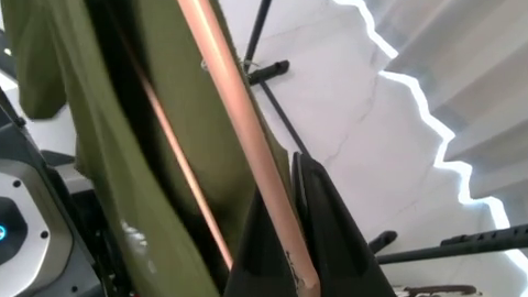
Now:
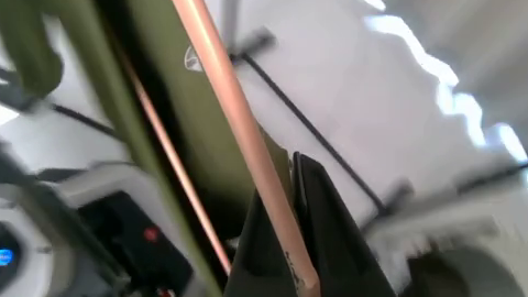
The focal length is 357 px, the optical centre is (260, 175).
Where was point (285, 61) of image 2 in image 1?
[296, 91]
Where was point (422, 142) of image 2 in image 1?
[413, 193]
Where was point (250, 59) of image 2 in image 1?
[263, 83]
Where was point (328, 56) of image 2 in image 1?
[338, 95]
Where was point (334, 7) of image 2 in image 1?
[352, 49]
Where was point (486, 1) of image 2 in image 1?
[494, 74]
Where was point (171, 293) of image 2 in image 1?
out of view
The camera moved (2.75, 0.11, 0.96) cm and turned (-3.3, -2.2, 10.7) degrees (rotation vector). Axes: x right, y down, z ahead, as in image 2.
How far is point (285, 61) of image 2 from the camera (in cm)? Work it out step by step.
Same point in image 1: (296, 91)
Lens distortion: small
With the camera's turn undone = (296, 91) rotated by (3.3, 2.2, -10.7) degrees = (292, 62)
Parallax in x = 292 - 285 = 7 px, too small to triangulate
Estimated depth ~ 127.4 cm
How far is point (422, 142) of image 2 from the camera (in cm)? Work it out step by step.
Same point in image 1: (413, 193)
Lens distortion: small
With the camera's turn undone = (413, 193) rotated by (3.3, 2.2, -10.7) degrees = (428, 142)
Parallax in x = 428 - 422 = 6 px, too small to triangulate
Estimated depth ~ 125.4 cm
